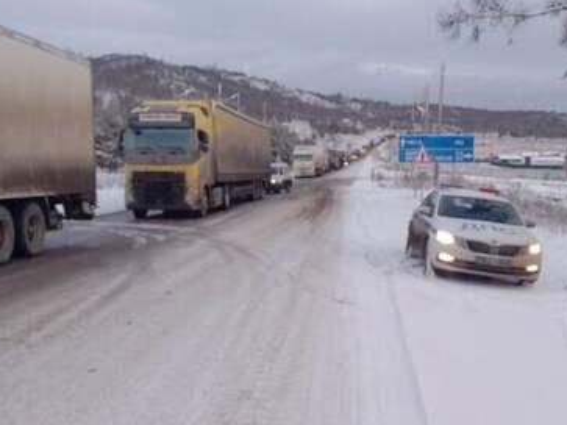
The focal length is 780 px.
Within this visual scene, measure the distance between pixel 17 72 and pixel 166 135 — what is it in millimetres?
11662

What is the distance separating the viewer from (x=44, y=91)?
1393cm

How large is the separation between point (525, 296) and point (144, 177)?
582 inches

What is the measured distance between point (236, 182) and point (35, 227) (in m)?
17.3

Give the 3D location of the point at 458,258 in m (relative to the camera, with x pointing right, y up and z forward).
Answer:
(2.78, -0.73, 12.54)

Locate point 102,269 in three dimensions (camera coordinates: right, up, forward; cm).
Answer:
(-295, -93, 1267)

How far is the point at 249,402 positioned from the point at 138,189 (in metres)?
18.9

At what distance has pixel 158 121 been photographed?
24380 mm

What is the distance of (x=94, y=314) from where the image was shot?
29.2ft

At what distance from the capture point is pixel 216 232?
20.0 metres

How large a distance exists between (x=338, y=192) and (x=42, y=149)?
110 ft

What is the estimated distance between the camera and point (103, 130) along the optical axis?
6818 cm

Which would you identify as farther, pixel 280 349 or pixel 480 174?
pixel 480 174

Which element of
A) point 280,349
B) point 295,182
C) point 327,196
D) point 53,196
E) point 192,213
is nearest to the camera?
point 280,349

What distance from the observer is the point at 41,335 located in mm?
7819

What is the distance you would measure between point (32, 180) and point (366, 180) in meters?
57.3

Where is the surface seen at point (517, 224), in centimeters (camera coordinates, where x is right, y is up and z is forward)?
(400, -20, 1354)

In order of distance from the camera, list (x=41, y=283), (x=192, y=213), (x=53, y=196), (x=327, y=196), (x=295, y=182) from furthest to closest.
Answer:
(x=295, y=182) > (x=327, y=196) > (x=192, y=213) > (x=53, y=196) > (x=41, y=283)

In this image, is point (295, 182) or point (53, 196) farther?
point (295, 182)

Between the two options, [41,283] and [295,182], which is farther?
[295,182]

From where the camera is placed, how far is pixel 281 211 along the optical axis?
29.0 m

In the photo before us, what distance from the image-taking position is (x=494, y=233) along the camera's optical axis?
41.7 feet

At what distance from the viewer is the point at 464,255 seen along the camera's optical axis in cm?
1251
